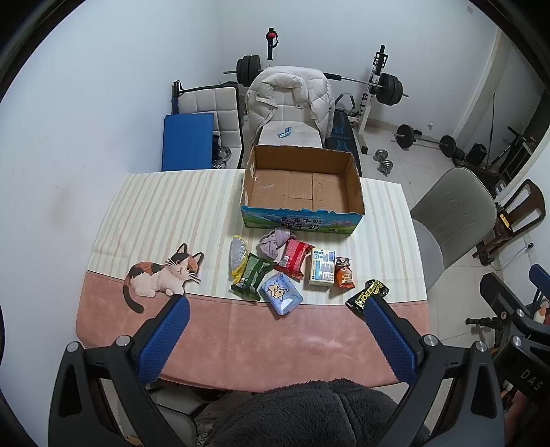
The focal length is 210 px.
<question>At which pixel can you see a grey chair, and how far away, in m?</question>
<answer>column 450, row 220, 0.787 metres</answer>
<question>Locate any jacket with one point.</question>
<answer>column 318, row 91</answer>
<question>Which of the point at column 209, row 361 and the open cardboard box is the camera farther from? Reply in plain English.</question>
<answer>I'd go with the open cardboard box.</answer>
<question>Is the point at column 404, row 376 nearer the camera than the point at column 125, row 288, or is it the reverse? Reply in plain English.</question>
<answer>That's the point at column 404, row 376.</answer>
<question>Point to a red pack.</question>
<answer>column 294, row 258</answer>
